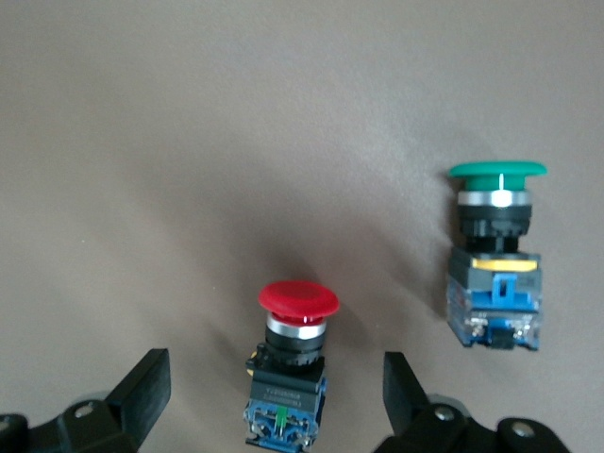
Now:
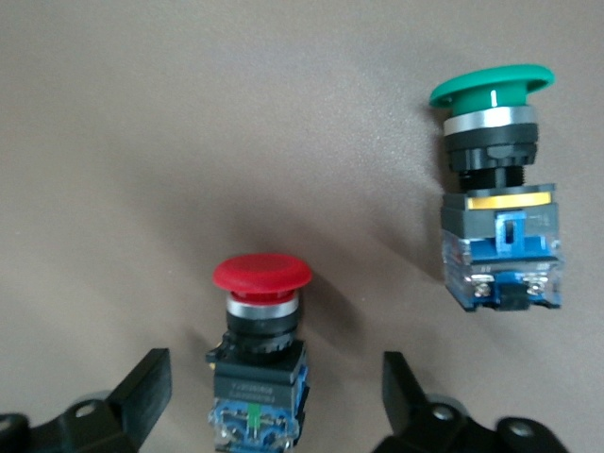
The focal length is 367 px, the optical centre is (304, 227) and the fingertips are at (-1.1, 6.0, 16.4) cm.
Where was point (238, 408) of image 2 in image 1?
[269, 408]
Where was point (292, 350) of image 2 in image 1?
[317, 364]
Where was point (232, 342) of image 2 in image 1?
[267, 353]
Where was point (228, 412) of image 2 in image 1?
[260, 412]
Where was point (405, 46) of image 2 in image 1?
[431, 124]
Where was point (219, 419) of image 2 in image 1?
[251, 417]
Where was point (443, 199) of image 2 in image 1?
[451, 251]
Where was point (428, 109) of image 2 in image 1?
[446, 177]
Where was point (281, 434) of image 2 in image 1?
[303, 433]
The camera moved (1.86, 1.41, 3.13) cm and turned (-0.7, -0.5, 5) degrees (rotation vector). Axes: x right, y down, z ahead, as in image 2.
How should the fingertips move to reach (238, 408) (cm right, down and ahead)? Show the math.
In image 1: (269, 408)
Lens distortion: small
Without the rotation = (269, 408) rotated by (0.7, 0.5, -5) degrees = (288, 405)
Parallax in x = 288 - 238 = 50 px
Pixels from centre = 288 - 304 = -16 px
Depth = (focal length × move right - pixels from centre × move ahead) / parallax = (367 × 1.86 - (-16) × 3.13) / 50 = (682.62 - (-50.08)) / 50 = 732.7 / 50 = 14.7 cm
Right of the camera = (x - centre x) × depth / focal length = (238 - 304) × 14.7 / 367 = -2.6 cm
Down from the camera = (y - centre y) × depth / focal length = (408 - 227) × 14.7 / 367 = 7.2 cm
Offset = (right, down, depth) - fingertips = (-2.6, 7.2, 14.7) - (-1.1, 6.0, 16.4) = (-1.5, 1.2, -1.7) cm
Between the fingers? maybe
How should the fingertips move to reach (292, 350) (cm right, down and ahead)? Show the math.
In image 1: (317, 364)
Lens distortion: small
Without the rotation = (317, 364) rotated by (0.7, 0.5, -5) degrees = (332, 357)
Parallax in x = 332 - 292 = 40 px
Pixels from centre = 332 - 304 = 28 px
Depth = (focal length × move right - pixels from centre × move ahead) / parallax = (367 × 1.86 - 28 × 3.13) / 40 = (682.62 - 87.64) / 40 = 594.98 / 40 = 14.9 cm
Right of the camera = (x - centre x) × depth / focal length = (292 - 304) × 14.9 / 367 = -0.5 cm
Down from the camera = (y - centre y) × depth / focal length = (350 - 227) × 14.9 / 367 = 5.0 cm
Offset = (right, down, depth) - fingertips = (-0.5, 5.0, 14.9) - (-1.1, 6.0, 16.4) = (0.6, -1.0, -1.5) cm
Between the fingers? maybe
